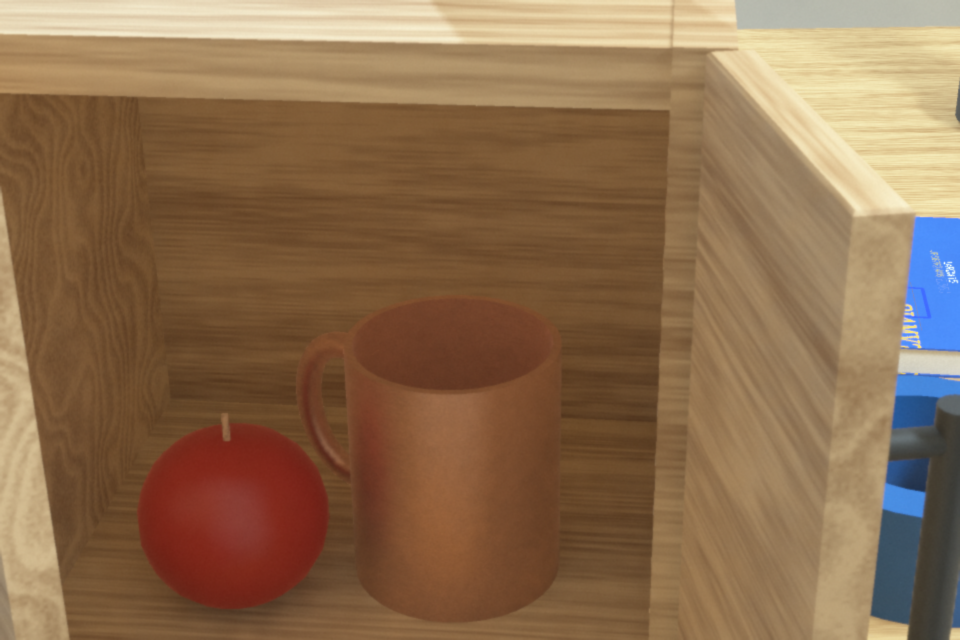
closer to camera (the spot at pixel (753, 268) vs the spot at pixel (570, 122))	the spot at pixel (753, 268)
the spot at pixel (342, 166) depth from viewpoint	682 mm
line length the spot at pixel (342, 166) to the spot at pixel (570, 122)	97 mm
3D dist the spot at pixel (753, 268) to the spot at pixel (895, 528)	217 mm
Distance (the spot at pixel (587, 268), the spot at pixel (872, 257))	341 mm
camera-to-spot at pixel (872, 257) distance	351 mm
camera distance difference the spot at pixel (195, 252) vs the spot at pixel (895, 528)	108 mm
